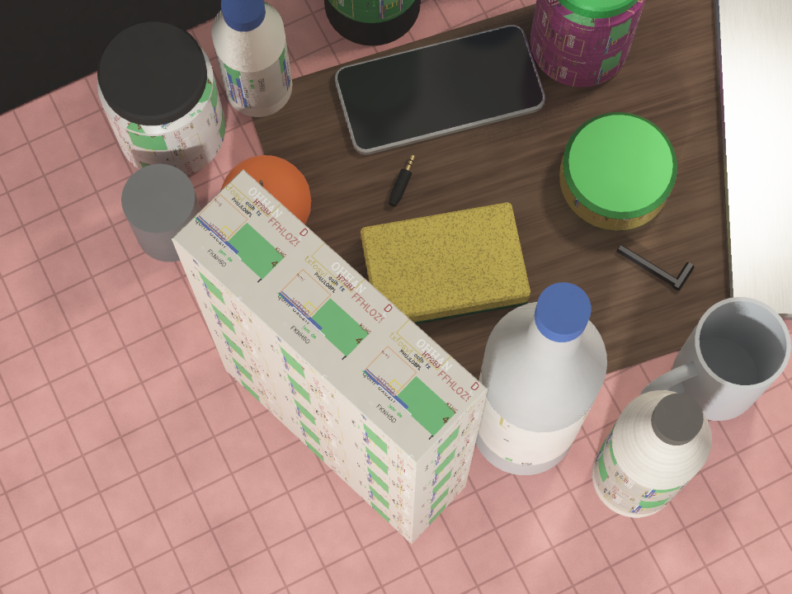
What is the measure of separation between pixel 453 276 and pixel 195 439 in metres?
0.222

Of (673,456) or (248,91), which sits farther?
(248,91)

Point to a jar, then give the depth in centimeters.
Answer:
(161, 96), 114.1 centimeters

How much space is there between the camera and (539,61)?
1.255 metres

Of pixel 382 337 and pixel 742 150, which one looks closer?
pixel 382 337

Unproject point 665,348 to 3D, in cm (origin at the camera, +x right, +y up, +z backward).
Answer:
(19.9, -3.8, -120.6)

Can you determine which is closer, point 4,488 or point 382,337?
point 382,337

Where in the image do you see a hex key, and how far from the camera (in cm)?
(657, 271), 121.6 cm

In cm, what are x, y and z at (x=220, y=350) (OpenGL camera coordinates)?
(-12.1, -3.7, -113.2)

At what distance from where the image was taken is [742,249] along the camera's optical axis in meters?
1.215

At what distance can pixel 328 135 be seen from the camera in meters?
1.254

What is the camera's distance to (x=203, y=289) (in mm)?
972

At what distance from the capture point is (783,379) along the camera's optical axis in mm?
1200

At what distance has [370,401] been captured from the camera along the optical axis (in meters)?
0.884

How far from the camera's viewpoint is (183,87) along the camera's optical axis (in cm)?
114.3

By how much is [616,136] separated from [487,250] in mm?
130

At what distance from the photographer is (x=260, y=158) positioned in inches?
46.92

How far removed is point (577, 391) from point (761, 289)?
280mm

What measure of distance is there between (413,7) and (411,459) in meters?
0.487
